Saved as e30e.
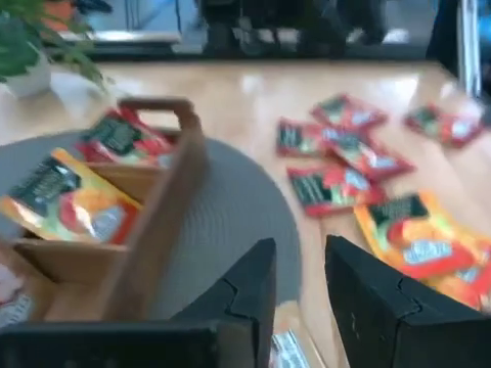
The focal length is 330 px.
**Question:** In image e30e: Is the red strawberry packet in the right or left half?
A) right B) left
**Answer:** A)

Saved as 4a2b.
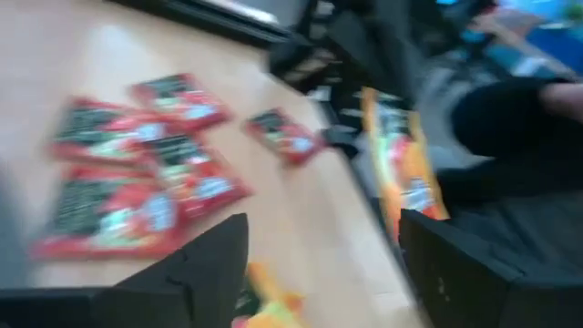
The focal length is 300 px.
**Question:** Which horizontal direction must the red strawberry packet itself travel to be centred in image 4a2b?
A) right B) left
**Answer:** A)

